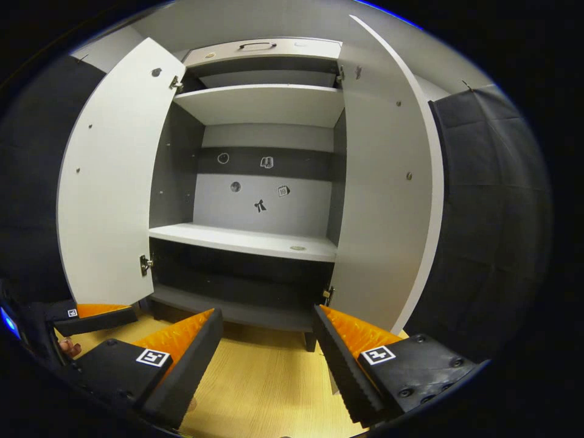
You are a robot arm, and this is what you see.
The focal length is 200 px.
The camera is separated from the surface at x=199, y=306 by 43.9 cm.
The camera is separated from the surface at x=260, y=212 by 63.4 cm.
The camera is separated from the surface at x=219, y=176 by 62.3 cm.
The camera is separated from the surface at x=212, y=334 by 10.3 cm.
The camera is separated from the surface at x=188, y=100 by 40.3 cm.
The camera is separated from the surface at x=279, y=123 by 60.4 cm.
